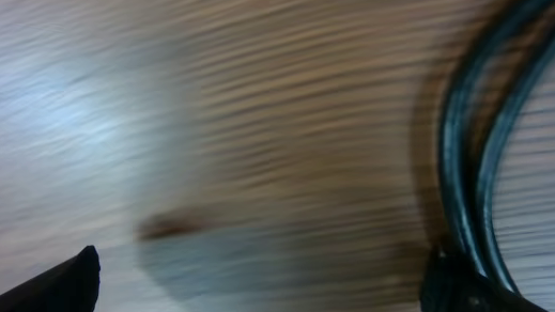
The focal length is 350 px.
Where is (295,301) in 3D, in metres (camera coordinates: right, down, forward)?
(0.005, 0.044, 0.106)

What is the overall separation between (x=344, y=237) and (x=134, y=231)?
0.209 ft

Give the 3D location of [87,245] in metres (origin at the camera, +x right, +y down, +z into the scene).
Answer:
(-0.061, 0.029, 0.109)

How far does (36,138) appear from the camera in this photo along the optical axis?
103mm

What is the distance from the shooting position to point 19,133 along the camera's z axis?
0.104 meters

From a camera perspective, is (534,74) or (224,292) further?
(224,292)

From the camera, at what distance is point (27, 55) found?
3.88 inches

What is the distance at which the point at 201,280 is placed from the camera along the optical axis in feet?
0.352

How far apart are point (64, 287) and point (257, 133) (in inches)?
2.34

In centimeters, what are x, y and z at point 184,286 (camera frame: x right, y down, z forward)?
(-2.9, 4.1, 10.8)

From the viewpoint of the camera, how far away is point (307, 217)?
100 millimetres

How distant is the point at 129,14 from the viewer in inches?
3.68

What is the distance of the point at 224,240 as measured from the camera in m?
0.104

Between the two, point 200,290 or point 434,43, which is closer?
point 434,43

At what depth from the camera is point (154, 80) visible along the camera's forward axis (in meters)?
0.096

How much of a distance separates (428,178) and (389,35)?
0.129ft

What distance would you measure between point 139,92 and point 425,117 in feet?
0.259

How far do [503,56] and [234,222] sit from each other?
0.084 m

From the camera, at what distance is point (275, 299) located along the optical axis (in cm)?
10.6
